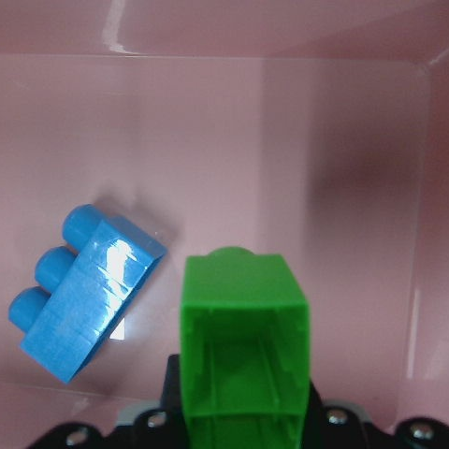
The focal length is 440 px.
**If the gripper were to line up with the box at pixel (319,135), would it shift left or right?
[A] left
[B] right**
B

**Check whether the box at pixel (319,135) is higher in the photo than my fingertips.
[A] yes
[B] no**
A

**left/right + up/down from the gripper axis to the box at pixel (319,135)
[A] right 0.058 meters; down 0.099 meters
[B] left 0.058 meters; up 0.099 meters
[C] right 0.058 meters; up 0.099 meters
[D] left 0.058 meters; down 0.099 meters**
C

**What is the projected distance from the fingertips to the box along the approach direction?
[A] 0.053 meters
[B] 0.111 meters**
B

